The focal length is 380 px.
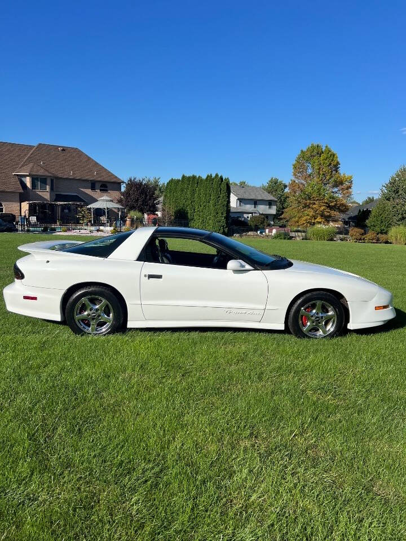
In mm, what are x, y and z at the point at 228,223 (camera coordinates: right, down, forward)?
(2715, -4983, 39906)

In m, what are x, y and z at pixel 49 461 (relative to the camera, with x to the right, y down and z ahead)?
(-0.94, 1.17, 2.31)

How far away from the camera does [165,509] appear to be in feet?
6.48

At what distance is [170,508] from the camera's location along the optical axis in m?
1.98

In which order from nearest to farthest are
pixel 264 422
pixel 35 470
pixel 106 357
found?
pixel 35 470 → pixel 264 422 → pixel 106 357

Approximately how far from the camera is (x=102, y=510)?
196 cm

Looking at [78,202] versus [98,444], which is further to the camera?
[78,202]

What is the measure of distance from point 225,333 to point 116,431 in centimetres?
239

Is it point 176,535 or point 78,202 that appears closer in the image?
point 176,535

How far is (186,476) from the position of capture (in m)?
2.20

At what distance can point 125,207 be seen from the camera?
47.9m

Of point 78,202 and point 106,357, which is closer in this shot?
point 106,357

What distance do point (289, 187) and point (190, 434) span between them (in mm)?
59715

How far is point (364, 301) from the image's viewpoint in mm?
4707

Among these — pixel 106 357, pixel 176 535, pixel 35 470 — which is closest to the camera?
pixel 176 535

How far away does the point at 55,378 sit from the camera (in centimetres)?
337

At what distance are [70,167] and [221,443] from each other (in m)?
52.6

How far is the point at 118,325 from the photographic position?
15.0ft

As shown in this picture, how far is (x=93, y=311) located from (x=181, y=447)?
2.54 m

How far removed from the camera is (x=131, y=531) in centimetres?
185

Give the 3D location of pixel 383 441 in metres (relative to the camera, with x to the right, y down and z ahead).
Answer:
(1.24, 1.18, 2.60)

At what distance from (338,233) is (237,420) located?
1911 inches

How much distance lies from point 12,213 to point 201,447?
46.8 meters
